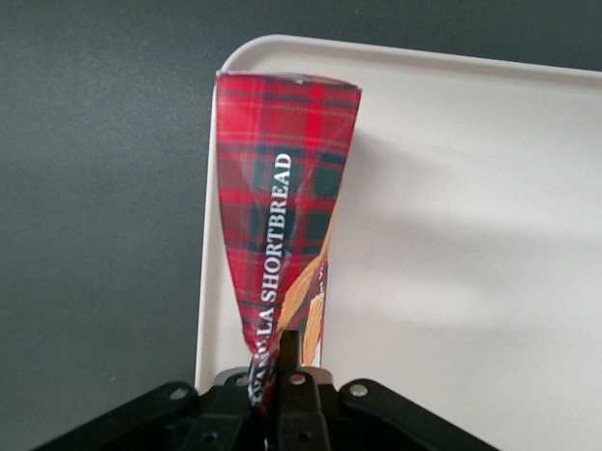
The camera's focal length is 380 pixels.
How far is the spot at [571, 385] from me, looking through this camera?
Depth: 23.6 cm.
Let me know the depth of the red cookie box @ [285, 223].
Its depth is about 10.3 cm.
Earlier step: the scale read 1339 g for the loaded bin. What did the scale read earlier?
1339 g
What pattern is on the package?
It has a red and dark green tartan plaid pattern.
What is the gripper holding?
A red shortbread package
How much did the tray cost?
I can't tell the tray's price from the photo.
